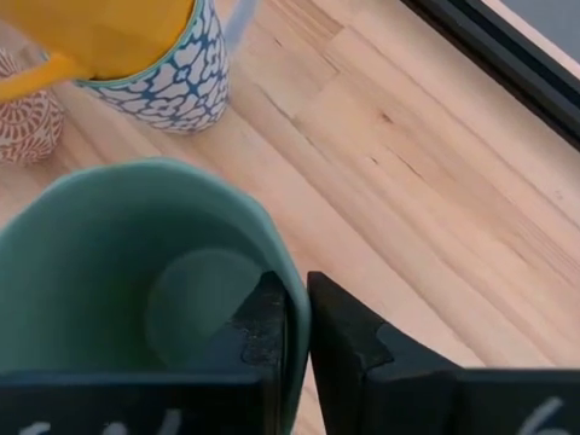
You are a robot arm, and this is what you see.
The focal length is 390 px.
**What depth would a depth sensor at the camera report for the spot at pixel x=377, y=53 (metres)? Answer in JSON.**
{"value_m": 0.274}

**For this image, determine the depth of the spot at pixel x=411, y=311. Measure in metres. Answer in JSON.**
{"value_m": 0.256}

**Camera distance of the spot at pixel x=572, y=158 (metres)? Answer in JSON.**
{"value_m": 0.258}

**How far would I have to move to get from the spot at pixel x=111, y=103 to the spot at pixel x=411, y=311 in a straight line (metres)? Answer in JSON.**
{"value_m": 0.213}

